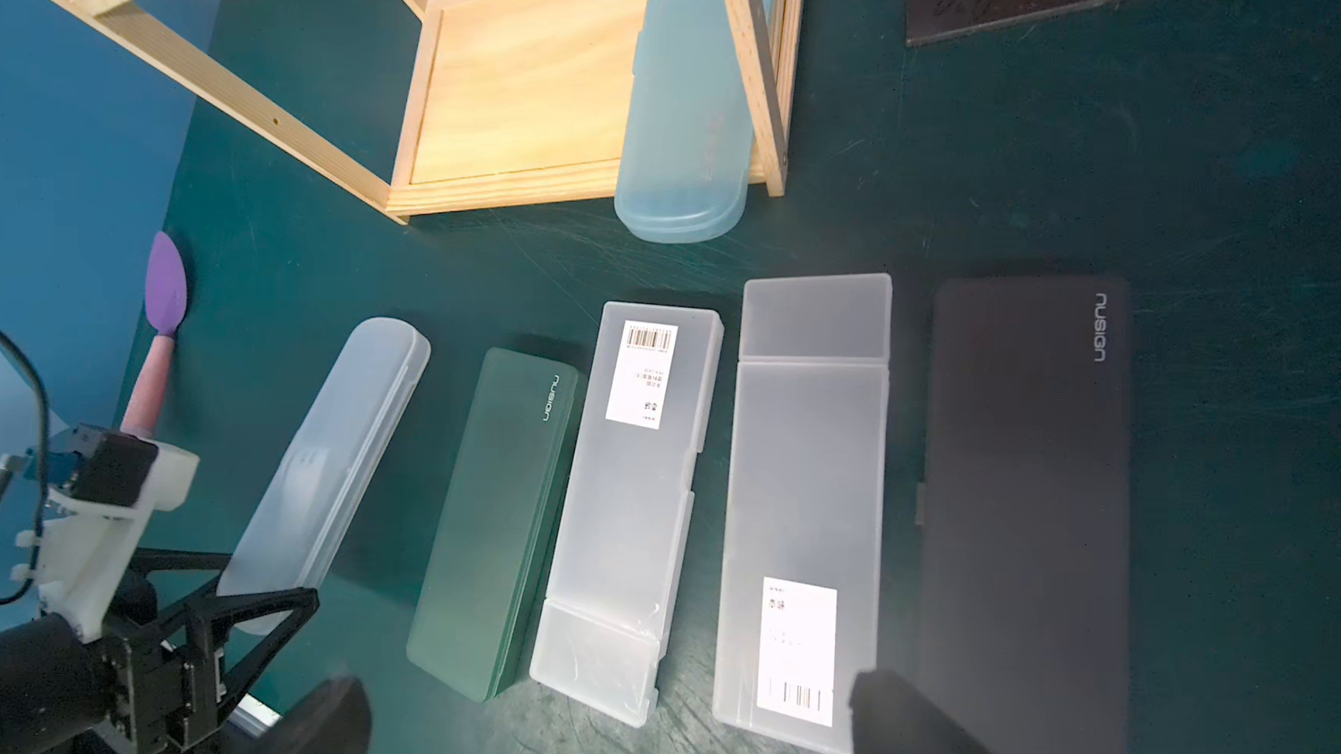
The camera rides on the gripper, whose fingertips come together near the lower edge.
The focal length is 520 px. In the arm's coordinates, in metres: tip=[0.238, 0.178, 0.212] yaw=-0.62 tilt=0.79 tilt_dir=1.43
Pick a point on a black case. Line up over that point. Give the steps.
Black case: pixel (1027, 542)
Where the gripper would land: (753, 615)
Offset right in the image ≈ 0.114 m
Offset up in the image ≈ 0.033 m
Image right, in the arm's axes = (cos(yaw), sin(yaw)) = (cos(-0.62), sin(-0.62)) = (0.814, -0.581)
Image up, in the arm's axes = (-sin(yaw), cos(yaw)) = (0.581, 0.814)
Move = offset right * image right + offset up * image up = 0.114 * (0.814, -0.581) + 0.033 * (0.581, 0.814) = (0.112, -0.039) m
New position = tip + move = (0.238, 0.178) + (0.112, -0.039) = (0.350, 0.139) m
Distance to move = sqrt(0.112^2 + (-0.039)^2) = 0.119 m
Lined up before the move (within 0.02 m)? 0.119 >= 0.02, so no
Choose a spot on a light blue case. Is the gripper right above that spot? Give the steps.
Light blue case: pixel (683, 138)
Where the gripper would land: (753, 615)
Offset right in the image ≈ -0.022 m
Offset up in the image ≈ 0.241 m
Image right, in the arm's axes = (cos(yaw), sin(yaw)) = (cos(-0.62), sin(-0.62)) = (0.814, -0.581)
Image up, in the arm's axes = (-sin(yaw), cos(yaw)) = (0.581, 0.814)
Move = offset right * image right + offset up * image up = -0.022 * (0.814, -0.581) + 0.241 * (0.581, 0.814) = (0.122, 0.209) m
New position = tip + move = (0.238, 0.178) + (0.122, 0.209) = (0.360, 0.387) m
Distance to move = sqrt(0.122^2 + 0.209^2) = 0.242 m
Lined up (within 0.02 m)? 0.242 >= 0.02, so no
